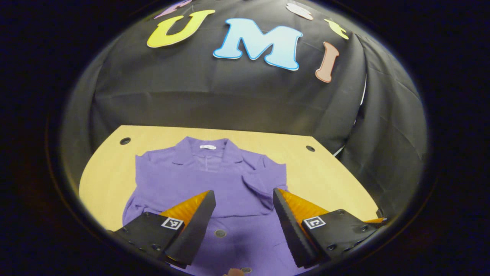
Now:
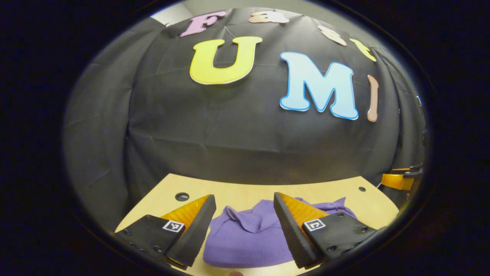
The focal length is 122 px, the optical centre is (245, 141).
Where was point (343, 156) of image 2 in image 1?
[282, 106]
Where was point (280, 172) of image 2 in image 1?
[212, 116]
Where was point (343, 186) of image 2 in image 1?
[286, 140]
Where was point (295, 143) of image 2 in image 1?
[224, 86]
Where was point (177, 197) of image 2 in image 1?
[121, 142]
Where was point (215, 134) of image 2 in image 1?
[157, 83]
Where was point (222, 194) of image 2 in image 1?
[159, 136]
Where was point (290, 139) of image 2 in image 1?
[219, 83]
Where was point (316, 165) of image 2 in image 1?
[250, 111]
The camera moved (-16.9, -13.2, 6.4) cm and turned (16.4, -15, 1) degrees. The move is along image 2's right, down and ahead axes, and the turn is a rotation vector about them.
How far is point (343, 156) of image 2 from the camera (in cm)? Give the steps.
Match in image 1: (282, 106)
Lens distortion: too large to triangulate
Depth ≈ 47.8 cm
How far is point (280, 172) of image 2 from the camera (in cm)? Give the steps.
Match in image 1: (212, 116)
Lens distortion: too large to triangulate
Depth ≈ 54.1 cm
